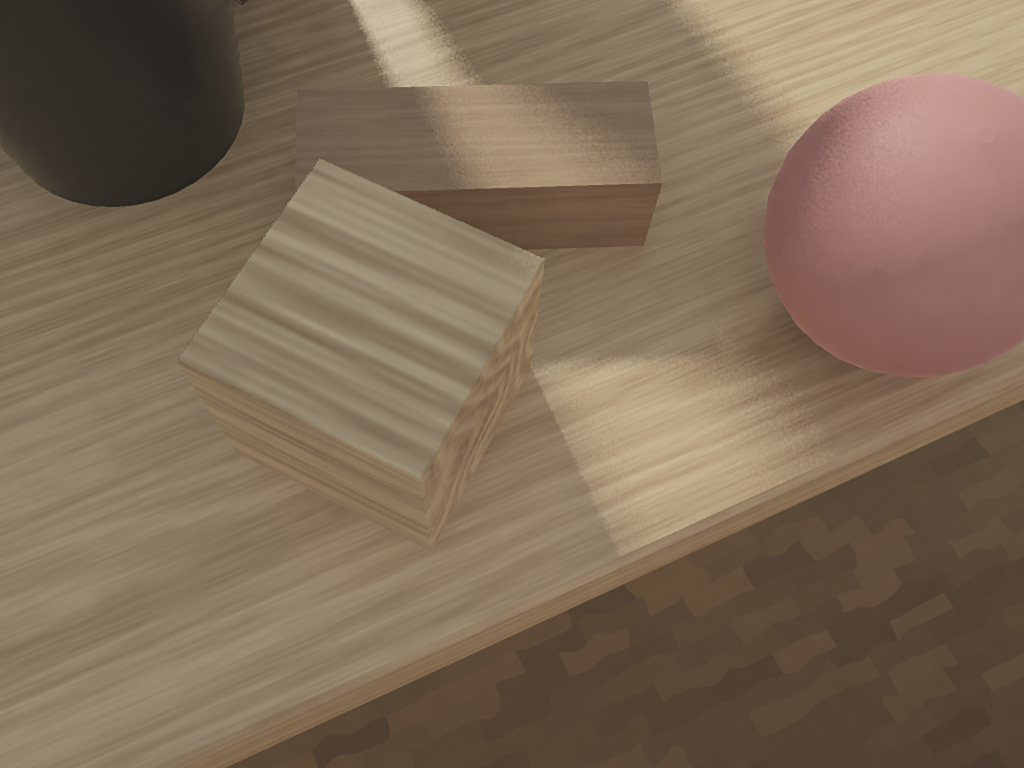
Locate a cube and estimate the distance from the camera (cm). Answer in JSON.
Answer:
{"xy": [370, 350], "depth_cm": 18.8}

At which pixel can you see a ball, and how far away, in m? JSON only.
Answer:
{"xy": [905, 226], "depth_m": 0.195}

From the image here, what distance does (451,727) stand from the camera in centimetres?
102.5

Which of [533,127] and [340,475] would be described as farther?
[533,127]

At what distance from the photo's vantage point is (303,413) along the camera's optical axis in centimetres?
18.3

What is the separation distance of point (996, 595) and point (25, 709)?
1.107 metres

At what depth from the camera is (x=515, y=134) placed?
0.781 ft

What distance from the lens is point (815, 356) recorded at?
0.816ft

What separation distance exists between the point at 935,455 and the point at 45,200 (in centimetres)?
110.2

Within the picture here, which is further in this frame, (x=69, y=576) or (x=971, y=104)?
(x=69, y=576)

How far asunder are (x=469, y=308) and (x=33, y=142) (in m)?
0.115

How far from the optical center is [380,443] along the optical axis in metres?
0.181

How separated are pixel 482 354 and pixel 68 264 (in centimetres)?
12.5

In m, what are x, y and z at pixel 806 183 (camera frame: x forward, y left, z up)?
(0.211, -0.062, 0.042)

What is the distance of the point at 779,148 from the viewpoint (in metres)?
0.274

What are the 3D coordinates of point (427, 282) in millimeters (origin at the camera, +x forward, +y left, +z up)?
(194, 16, 20)

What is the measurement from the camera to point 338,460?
0.194 m

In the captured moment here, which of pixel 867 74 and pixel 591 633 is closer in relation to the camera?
pixel 867 74

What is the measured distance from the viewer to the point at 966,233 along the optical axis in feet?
0.631
